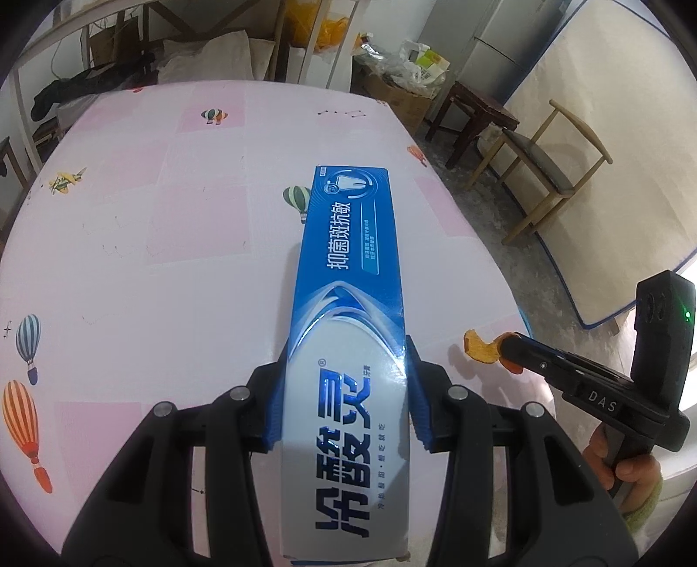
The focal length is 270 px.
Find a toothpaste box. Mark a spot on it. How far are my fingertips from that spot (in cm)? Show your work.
Where the fingertips would meet: at (349, 348), depth ≈ 13.1 cm
Toothpaste box: at (344, 465), depth ≈ 7.4 cm
Forward = object depth - fingertip depth = 7.4 - 13.1 = -5.7 cm
Right of the fingertips ≈ -0.2 cm
Down from the fingertips ≈ 2.8 cm
Straight-line distance = √(forward² + right² + down²) = √((-5.7)² + (-0.2)² + 2.8²) = 6.4 cm
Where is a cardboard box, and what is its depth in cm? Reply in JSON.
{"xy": [410, 107], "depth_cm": 120.2}
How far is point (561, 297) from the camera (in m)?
1.11
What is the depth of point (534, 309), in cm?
98.7
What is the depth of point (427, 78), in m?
1.28
